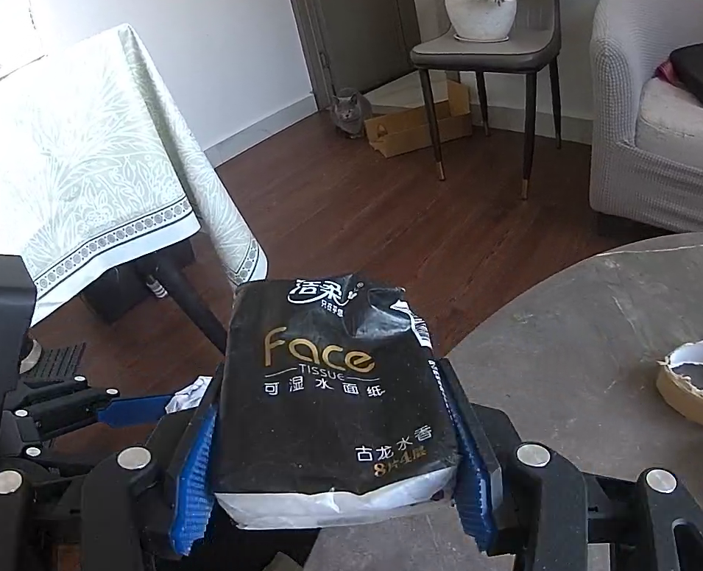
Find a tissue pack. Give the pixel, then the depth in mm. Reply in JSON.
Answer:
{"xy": [327, 389], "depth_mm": 102}

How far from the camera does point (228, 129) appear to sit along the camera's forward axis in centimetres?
196.8

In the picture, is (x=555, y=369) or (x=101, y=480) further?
(x=555, y=369)

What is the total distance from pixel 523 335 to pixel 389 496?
0.561 feet

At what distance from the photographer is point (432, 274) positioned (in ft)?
3.58

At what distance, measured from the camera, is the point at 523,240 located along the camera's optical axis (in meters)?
1.11

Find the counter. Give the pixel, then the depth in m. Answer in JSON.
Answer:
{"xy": [592, 345], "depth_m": 0.214}

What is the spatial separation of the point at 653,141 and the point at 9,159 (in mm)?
1095

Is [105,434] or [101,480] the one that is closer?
[101,480]

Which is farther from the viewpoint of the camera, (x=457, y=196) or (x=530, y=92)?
(x=457, y=196)

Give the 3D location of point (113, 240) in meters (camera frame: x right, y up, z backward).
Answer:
(-0.301, 0.053, -0.516)

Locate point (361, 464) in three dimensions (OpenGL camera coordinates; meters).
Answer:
(0.002, -0.036, -0.085)

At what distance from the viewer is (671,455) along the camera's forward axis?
0.508ft

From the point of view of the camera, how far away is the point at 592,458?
168mm

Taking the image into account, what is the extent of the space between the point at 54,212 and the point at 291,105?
189.9 centimetres

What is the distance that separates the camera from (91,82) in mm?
421

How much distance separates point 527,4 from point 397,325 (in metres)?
1.47

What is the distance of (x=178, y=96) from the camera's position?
172.1 cm

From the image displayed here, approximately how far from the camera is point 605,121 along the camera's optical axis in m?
0.81
